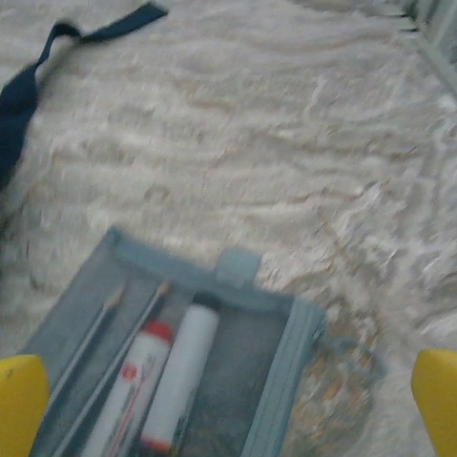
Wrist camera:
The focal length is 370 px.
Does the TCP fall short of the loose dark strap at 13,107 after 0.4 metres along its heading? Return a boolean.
false
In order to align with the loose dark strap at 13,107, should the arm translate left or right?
Should be left.
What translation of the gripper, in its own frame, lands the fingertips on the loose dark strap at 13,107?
It's 0.151 metres left, 0.036 metres up and 0.200 metres forward.
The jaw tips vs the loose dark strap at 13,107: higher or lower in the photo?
In the photo, the jaw tips appear lower than the loose dark strap at 13,107.
